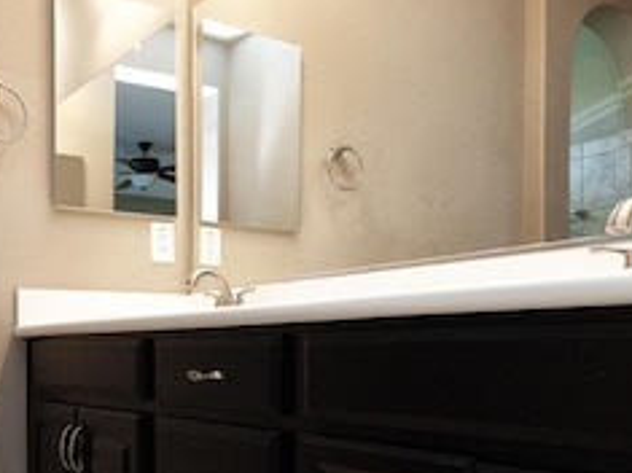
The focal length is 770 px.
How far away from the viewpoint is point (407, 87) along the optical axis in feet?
5.80

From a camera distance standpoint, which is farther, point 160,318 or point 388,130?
point 388,130

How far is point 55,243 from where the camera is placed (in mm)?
1936

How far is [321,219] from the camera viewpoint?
192 centimetres

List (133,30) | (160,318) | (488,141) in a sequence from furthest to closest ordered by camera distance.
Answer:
(133,30) → (488,141) → (160,318)

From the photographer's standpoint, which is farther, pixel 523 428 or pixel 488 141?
pixel 488 141

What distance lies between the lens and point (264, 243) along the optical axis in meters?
2.04

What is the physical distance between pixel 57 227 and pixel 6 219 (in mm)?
136

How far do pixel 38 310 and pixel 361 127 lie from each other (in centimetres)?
91

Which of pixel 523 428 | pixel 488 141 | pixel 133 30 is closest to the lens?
pixel 523 428

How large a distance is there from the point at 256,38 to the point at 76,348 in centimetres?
97

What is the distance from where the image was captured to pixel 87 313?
1948mm

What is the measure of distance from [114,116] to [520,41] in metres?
1.05

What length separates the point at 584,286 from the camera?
76 cm

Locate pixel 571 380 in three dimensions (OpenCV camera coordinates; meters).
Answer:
(0.24, 0.14, 0.77)

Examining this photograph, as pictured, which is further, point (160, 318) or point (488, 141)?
point (488, 141)

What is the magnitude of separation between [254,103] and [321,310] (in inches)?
46.4

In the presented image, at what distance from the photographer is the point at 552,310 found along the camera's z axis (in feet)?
2.61

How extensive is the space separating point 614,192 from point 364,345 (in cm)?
64

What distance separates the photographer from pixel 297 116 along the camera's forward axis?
2.01 m

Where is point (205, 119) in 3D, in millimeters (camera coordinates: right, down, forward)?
(-322, -320, 2197)

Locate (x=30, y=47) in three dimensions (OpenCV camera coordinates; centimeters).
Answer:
(-74, -48, 196)

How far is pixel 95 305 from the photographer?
197cm
